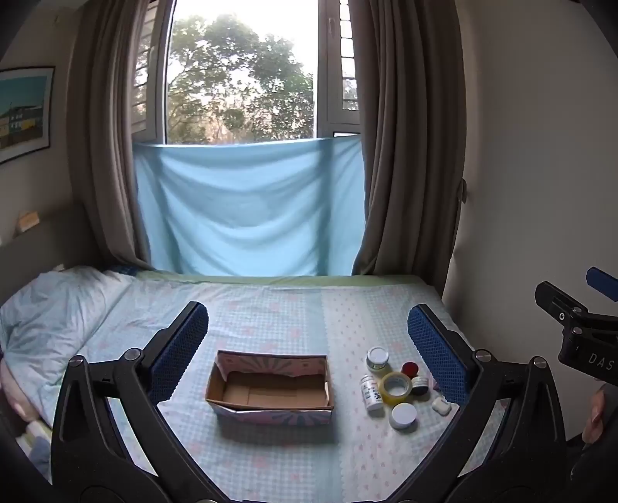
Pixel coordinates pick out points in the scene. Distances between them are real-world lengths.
Measure how far the point at 470,134 and the point at 142,249 are from each other. Reply in plain English. Answer: From the point at 470,134 to the point at 142,249 it is 1733 millimetres.
Give me the direct distance from the point at 148,253 to the point at 197,297. Reply in plain English. Answer: The distance separating the point at 148,253 and the point at 197,297 is roughly 551 millimetres.
How far into the scene is the point at 470,134, counting from the camera? Reply in plain English. Answer: The scene depth at the point at 470,134 is 774 millimetres.
